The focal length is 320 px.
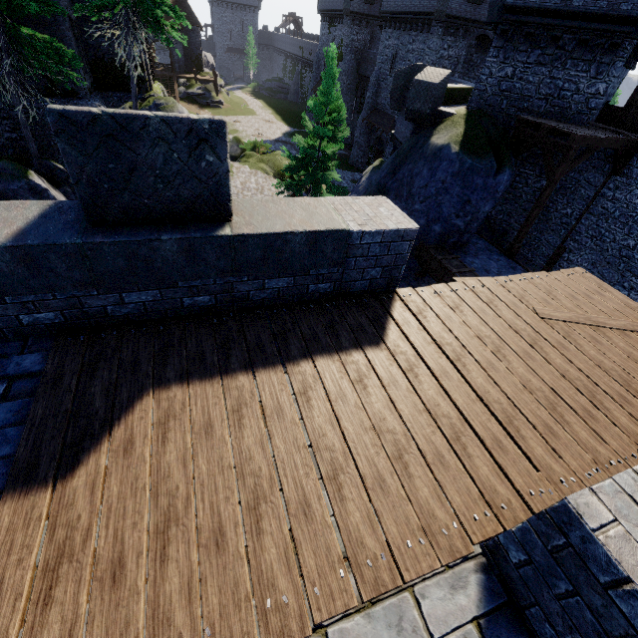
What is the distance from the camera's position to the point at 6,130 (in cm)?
1720

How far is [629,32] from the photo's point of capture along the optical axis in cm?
1107

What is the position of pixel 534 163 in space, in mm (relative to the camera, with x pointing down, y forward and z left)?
(-7130, 14672, -9926)

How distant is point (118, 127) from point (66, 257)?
1249mm

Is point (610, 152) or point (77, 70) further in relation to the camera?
point (77, 70)

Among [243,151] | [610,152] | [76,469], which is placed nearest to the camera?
[76,469]

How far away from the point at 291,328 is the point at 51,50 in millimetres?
19028

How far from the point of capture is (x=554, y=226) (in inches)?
626

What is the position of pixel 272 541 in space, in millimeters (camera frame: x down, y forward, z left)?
(1562, 2236, 325)

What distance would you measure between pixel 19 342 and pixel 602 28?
18789 millimetres

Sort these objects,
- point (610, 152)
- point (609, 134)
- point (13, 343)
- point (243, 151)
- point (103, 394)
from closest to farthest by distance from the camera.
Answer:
point (103, 394)
point (13, 343)
point (609, 134)
point (610, 152)
point (243, 151)

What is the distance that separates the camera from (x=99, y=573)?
2004 mm

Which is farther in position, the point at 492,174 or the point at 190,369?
the point at 492,174

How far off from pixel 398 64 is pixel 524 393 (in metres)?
38.8

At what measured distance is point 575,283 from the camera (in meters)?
5.49

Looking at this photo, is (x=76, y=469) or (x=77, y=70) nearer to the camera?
(x=76, y=469)

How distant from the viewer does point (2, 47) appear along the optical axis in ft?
45.0

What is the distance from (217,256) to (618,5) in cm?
1691

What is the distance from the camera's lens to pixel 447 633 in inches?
79.3

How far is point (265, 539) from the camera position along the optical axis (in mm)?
2240

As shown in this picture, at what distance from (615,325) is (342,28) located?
5223 centimetres

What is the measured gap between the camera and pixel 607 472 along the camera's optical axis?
2.94m

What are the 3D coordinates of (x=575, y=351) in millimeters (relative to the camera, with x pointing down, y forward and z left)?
(422, 4156, -3344)
